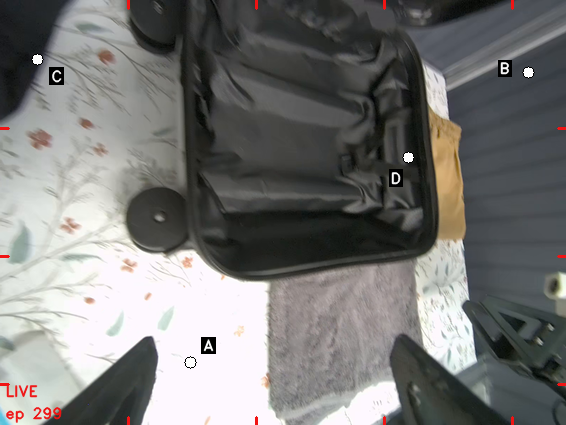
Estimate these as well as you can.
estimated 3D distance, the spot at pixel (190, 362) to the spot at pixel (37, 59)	32.0 cm
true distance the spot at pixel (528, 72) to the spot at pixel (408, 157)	50.5 cm
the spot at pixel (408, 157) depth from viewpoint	39.4 cm
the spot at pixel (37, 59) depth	21.2 cm
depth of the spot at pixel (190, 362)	26.2 cm
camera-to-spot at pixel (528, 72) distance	60.4 cm
